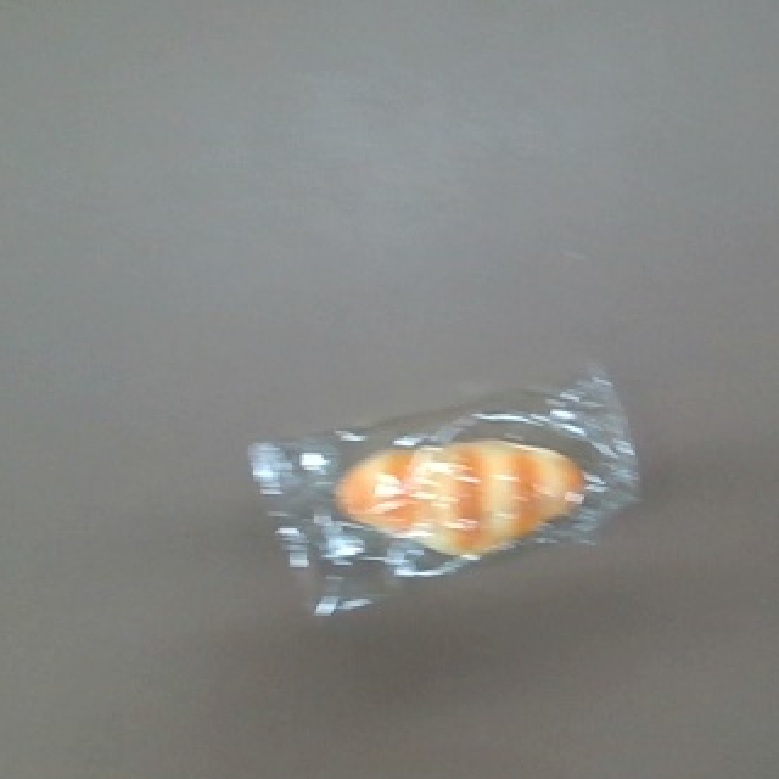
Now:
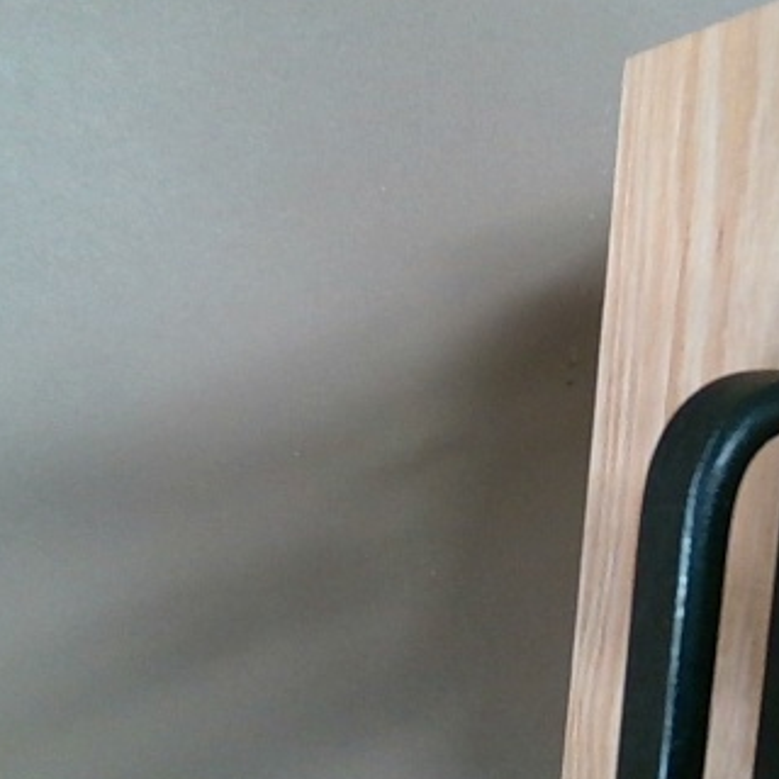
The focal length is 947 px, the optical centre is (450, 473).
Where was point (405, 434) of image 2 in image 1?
out of view
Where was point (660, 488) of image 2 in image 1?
moved
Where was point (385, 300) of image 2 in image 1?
out of view
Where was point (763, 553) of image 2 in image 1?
out of view
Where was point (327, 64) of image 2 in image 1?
out of view
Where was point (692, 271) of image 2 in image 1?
out of view
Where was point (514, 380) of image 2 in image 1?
out of view
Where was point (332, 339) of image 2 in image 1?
out of view
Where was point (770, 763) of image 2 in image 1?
out of view
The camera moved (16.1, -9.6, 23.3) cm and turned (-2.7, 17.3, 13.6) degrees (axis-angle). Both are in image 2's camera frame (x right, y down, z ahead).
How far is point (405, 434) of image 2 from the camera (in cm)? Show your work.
Match in image 1: out of view, so can't triangulate
Estimated depth ≈ 36.9 cm
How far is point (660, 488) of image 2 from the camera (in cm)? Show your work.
Match in image 1: it moved, so can't triangulate
Estimated depth ≈ 12.9 cm
